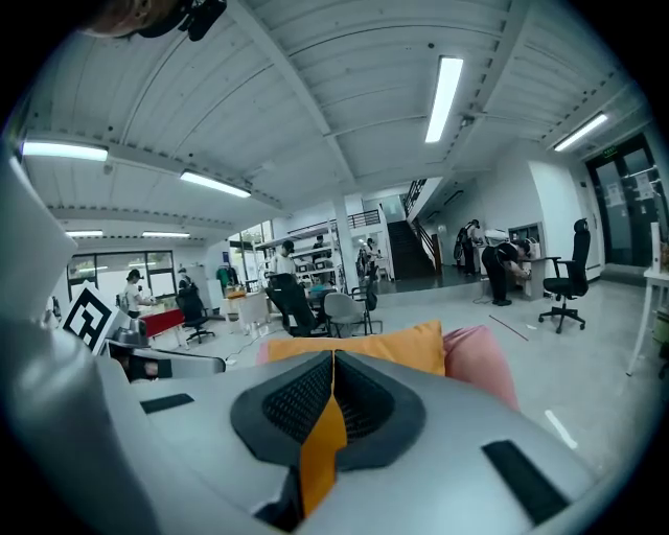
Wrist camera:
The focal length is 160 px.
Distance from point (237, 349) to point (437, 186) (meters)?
~5.40 m
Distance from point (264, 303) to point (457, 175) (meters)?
~5.51 m
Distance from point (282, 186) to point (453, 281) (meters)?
~4.35 m
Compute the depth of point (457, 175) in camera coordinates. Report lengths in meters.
~2.88 m
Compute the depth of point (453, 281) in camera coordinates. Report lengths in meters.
~3.19 m
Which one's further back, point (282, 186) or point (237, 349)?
point (282, 186)
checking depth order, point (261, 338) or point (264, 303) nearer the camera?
point (261, 338)
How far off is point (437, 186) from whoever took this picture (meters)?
~3.19 m
